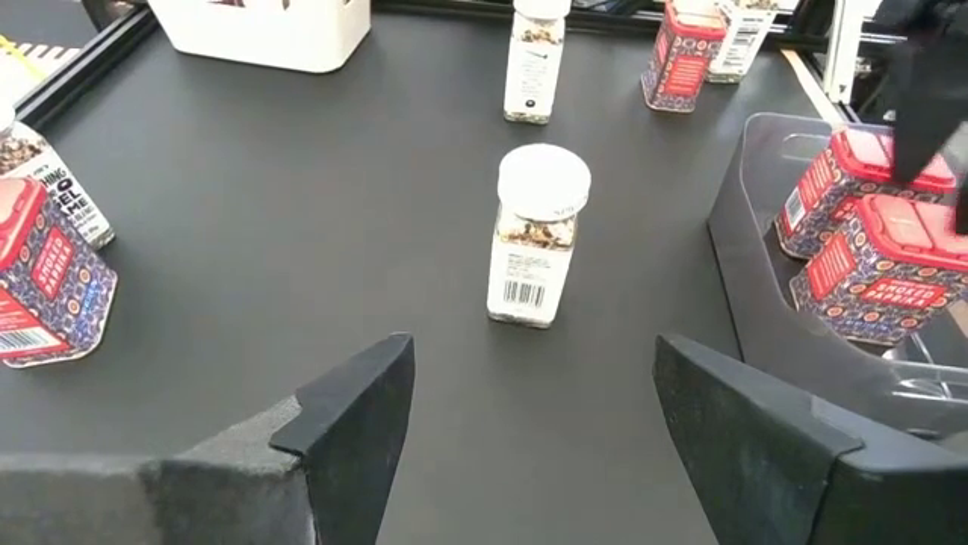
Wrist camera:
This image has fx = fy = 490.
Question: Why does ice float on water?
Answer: Ice floats because it is less dense than liquid water.

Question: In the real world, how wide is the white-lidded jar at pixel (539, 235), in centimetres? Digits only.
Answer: 4.1

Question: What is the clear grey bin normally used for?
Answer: It is normally used for holding and storing items.

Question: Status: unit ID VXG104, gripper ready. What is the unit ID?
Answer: The unit ID is VXG104.

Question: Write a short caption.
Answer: A robot gripper faces spice jars and patterned tins on a dark grey surface.

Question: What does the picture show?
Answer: It shows two dark gripper fingers over a dark grey surface with white-capped jars, red-lidded patterned tins, a clear grey bin and part of a white container.

